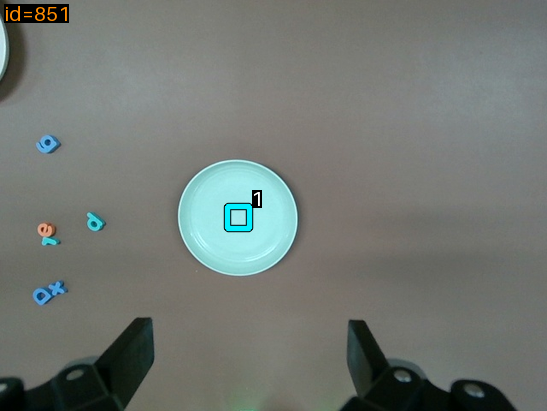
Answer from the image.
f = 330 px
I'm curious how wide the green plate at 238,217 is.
0.201 m

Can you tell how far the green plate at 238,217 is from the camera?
0.571 m

